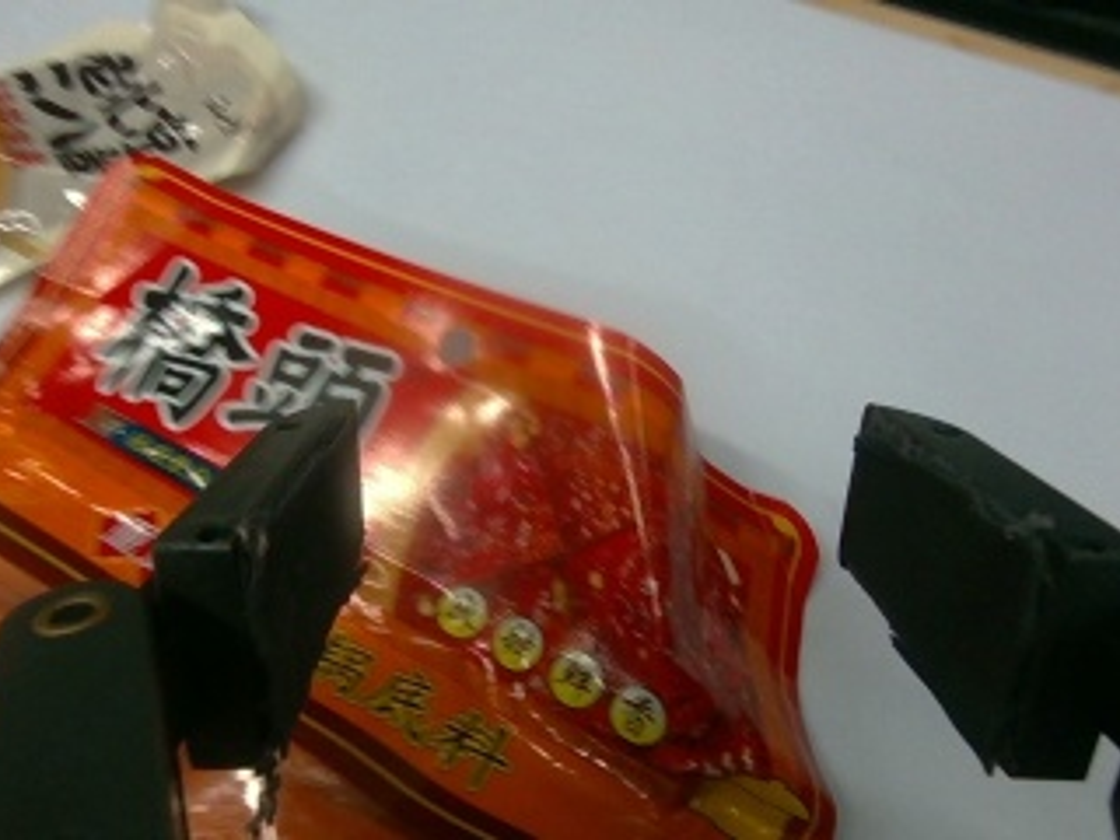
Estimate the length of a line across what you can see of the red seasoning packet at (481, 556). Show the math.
Actual span ≈ 18.0 cm
Edges: (43, 273), (813, 771)
Apparent span = √((813 − 43)² + (771 − 273)²) = 917 px
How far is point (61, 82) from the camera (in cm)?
21.9
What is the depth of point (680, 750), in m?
0.115
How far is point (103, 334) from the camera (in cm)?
16.1
